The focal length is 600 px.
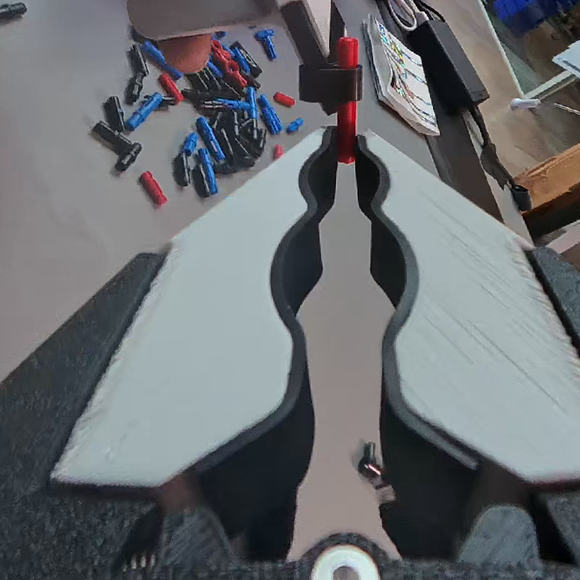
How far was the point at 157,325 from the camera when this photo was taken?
0.283 feet

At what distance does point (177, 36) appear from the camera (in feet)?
0.588

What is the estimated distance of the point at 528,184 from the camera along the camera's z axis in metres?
2.592

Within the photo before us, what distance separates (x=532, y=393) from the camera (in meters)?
0.073

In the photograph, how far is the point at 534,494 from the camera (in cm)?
6.5

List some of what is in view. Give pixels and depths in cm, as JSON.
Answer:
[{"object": "red axle", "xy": [348, 118], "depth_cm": 13.7}]

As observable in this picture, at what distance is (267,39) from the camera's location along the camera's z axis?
1.230 feet

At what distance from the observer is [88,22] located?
27.4 cm

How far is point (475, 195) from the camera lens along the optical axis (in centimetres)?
55.3
